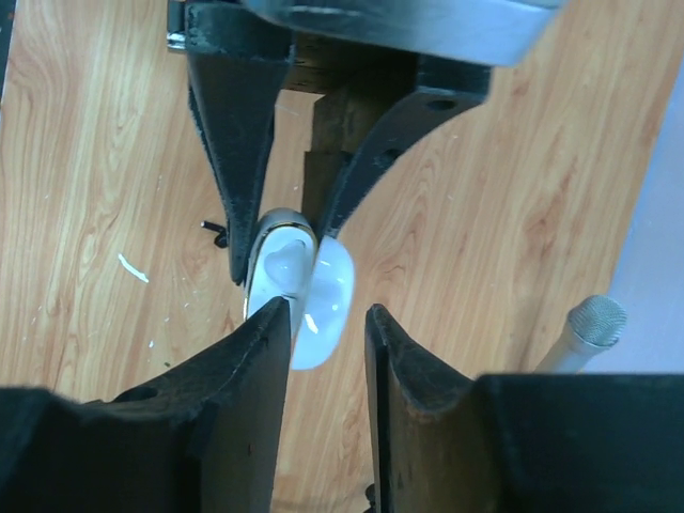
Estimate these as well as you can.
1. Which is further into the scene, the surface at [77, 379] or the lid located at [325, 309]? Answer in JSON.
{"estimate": "surface at [77, 379]"}
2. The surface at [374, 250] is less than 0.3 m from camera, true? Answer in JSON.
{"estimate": false}
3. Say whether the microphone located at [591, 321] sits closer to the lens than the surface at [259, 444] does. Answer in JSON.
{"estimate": false}
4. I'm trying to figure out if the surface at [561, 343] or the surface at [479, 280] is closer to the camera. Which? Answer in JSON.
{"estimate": "surface at [561, 343]"}
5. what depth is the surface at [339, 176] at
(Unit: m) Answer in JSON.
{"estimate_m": 0.151}
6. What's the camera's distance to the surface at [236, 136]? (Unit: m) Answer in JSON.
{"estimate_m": 0.127}
